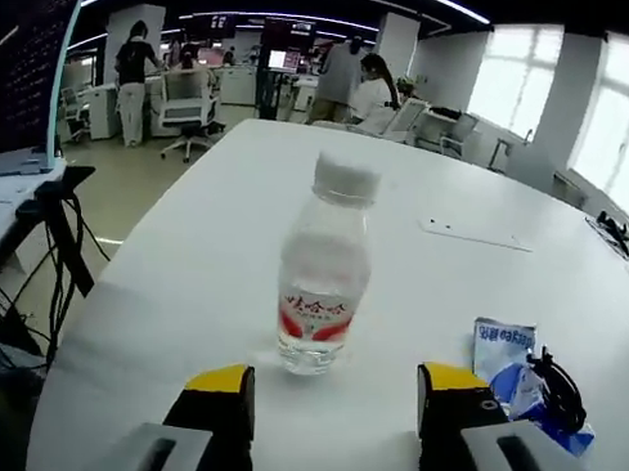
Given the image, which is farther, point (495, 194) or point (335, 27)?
point (335, 27)

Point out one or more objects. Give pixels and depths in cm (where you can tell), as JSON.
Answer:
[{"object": "white table", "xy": [454, 166], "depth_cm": 84.6}, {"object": "upright water bottle", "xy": [324, 270]}]

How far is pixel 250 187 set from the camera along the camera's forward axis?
0.473 meters

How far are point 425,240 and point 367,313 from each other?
0.200 m

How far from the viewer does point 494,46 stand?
2940mm

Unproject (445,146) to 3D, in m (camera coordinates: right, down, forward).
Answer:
(1.521, -1.076, 2.834)

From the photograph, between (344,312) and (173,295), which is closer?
(344,312)

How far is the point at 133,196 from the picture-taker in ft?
6.120

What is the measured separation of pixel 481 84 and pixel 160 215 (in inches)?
192.94

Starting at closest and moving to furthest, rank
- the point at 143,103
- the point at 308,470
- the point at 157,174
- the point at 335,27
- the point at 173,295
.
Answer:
the point at 308,470
the point at 173,295
the point at 157,174
the point at 143,103
the point at 335,27

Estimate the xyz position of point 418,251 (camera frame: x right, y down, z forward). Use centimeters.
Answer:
(15.6, 2.3, 38.9)

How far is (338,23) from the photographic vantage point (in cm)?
469.4

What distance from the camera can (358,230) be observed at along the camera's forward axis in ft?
0.456

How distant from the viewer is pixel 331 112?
2.642 meters

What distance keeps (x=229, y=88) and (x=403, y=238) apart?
455.1 cm

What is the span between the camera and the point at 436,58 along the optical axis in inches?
185.04

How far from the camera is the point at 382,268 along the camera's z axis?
34.4cm

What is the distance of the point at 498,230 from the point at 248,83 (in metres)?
4.482
